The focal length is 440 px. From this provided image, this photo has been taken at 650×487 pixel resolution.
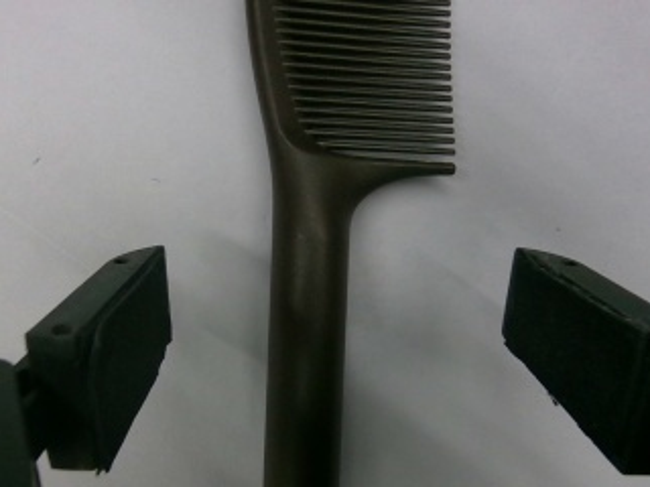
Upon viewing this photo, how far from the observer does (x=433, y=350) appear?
12.5 cm

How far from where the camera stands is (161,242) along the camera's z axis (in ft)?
0.377

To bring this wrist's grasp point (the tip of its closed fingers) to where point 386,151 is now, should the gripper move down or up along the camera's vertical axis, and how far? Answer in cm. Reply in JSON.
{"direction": "up", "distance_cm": 2.9}

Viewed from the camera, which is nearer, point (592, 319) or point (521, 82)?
point (592, 319)

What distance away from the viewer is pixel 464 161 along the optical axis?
12.2 cm

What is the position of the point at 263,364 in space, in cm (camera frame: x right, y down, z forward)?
(-1.7, 3.3, 12.0)

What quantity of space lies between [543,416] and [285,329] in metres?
0.081

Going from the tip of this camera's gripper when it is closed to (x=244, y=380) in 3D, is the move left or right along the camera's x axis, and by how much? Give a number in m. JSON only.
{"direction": "left", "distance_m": 0.024}

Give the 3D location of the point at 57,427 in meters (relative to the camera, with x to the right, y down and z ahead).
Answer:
(-0.038, 0.026, 0.060)

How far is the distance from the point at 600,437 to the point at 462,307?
5.5 centimetres

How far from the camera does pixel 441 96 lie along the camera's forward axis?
0.379 feet

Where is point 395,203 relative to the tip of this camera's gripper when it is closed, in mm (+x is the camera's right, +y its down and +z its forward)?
(17, -17, 8)

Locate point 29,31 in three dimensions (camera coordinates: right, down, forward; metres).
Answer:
(-0.076, -0.054, 0.108)

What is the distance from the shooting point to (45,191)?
11.1 cm

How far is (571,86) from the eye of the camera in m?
0.123

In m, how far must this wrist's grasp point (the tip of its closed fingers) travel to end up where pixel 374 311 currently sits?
0.020

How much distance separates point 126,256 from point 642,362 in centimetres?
8.8

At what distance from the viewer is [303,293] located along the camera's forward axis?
0.347 ft

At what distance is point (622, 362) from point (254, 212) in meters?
0.084

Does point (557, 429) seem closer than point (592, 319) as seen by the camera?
No

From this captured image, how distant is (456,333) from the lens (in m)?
0.125

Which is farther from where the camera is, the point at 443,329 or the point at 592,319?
the point at 443,329

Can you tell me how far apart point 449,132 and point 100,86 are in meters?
0.091

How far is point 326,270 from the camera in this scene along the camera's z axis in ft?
0.347
